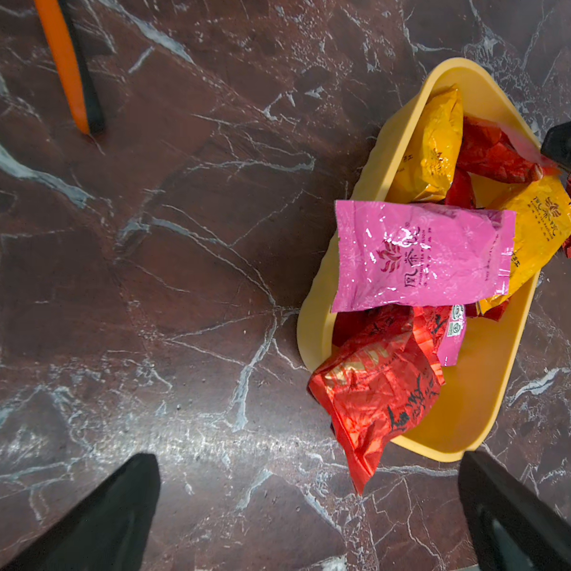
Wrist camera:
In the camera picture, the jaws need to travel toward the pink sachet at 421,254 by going up.
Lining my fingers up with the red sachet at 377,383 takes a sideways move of three centimetres right.
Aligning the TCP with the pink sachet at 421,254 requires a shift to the right.
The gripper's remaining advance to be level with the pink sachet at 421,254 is nine centimetres.
